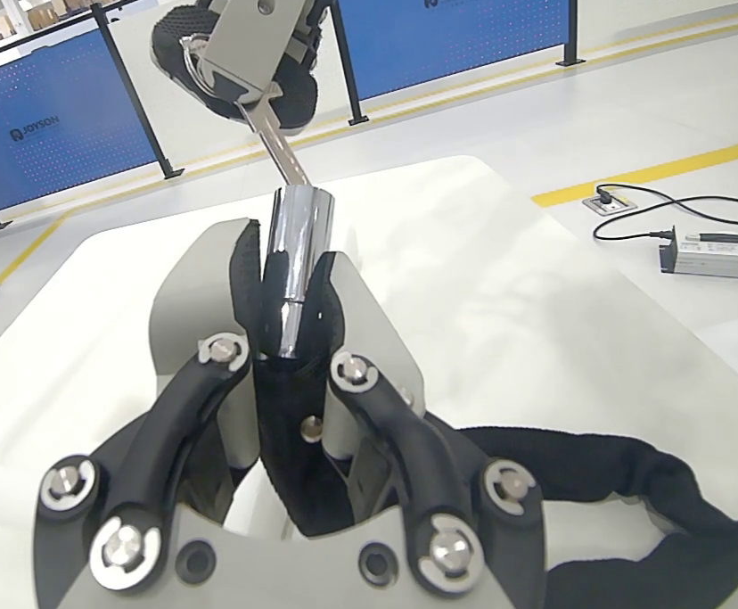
1. How far away from the viewer does the point at [621, 515] sit? [m] No need to be exact. Answer in JSON.
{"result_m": 0.2}
2. In this picture, how far from the camera is the point at [243, 187]? [m] No need to be exact. Answer in JSON.
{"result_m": 2.5}
3. Find the distance between the point at [561, 582] and the camera. [m] No need to be exact. Answer in JSON.
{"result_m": 0.2}
4. Say the depth of the point at [2, 200]. [m] No need to be exact. Answer in JSON.
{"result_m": 2.9}
5. Report the depth value at the point at [17, 144]. [m] No need to be exact. Answer in JSON.
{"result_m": 2.6}
6. Camera distance of the point at [216, 186]? [m] No need to be exact. Answer in JSON.
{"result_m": 2.6}
7. What's the depth of the point at [609, 25] in this frame? [m] No need to be exact. Answer in JSON.
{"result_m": 2.9}
